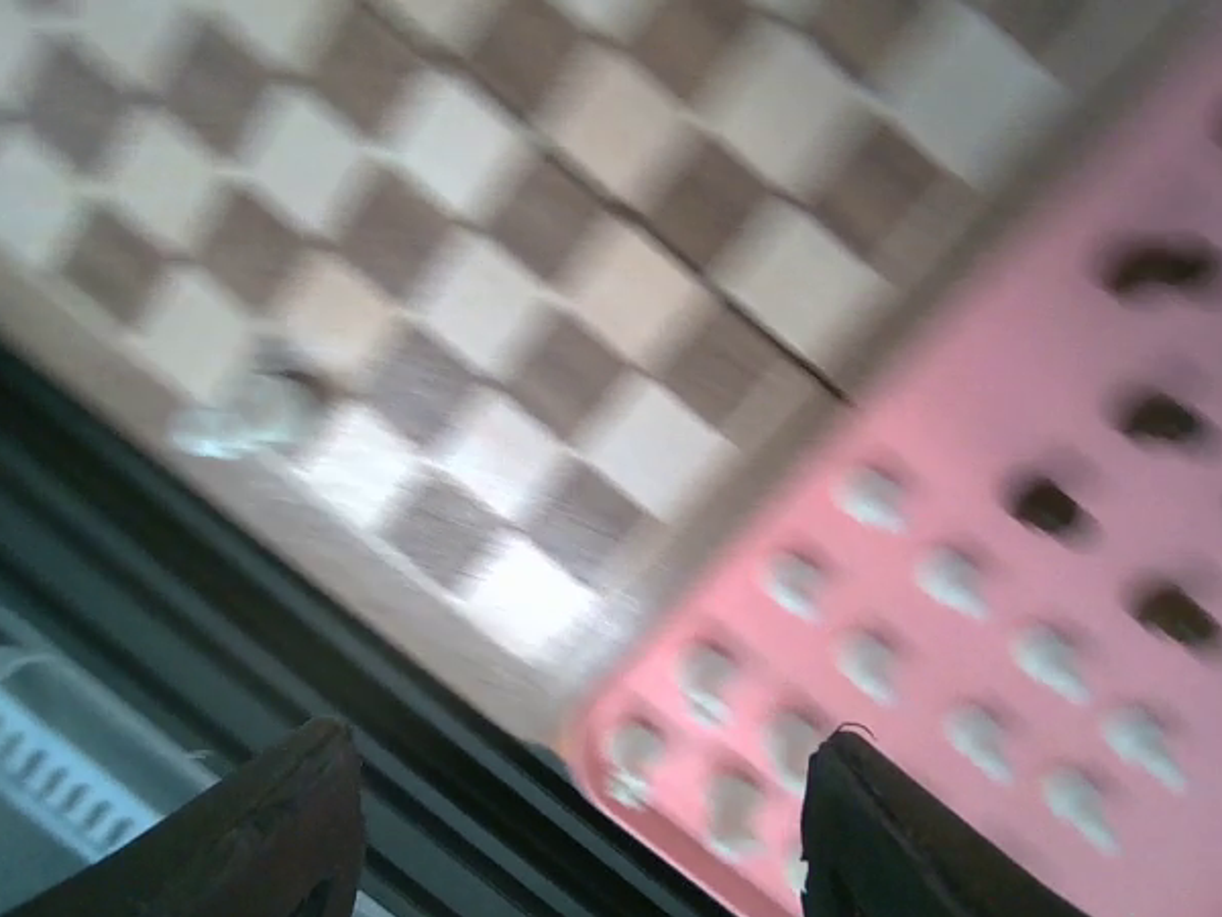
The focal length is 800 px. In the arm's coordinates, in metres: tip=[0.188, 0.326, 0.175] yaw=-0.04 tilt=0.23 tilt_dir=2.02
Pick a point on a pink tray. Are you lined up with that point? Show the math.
Pink tray: at (1025, 375)
Where the gripper would land: (647, 490)
Offset right in the picture ≈ 0.107 m
Offset up in the picture ≈ 0.033 m
Picture right, in the arm's axes = (cos(yaw), sin(yaw)) = (cos(-0.04), sin(-0.04)) = (0.999, -0.040)
Picture up, in the arm's axes = (-sin(yaw), cos(yaw)) = (0.040, 0.999)
Move = offset right * picture right + offset up * picture up = 0.107 * (0.999, -0.040) + 0.033 * (0.040, 0.999) = (0.108, 0.029) m
Goal = tip + move = (0.188, 0.326) + (0.108, 0.029) = (0.296, 0.355) m
Distance to move = sqrt(0.108^2 + 0.029^2) = 0.112 m
Lined up (within 0.02 m)? 0.112 >= 0.02, so no
